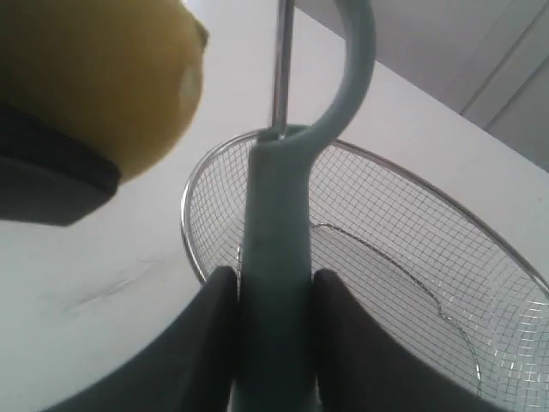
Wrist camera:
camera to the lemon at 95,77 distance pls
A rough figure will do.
9 cm
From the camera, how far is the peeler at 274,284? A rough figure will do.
10 cm
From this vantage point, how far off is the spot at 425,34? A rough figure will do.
100 cm
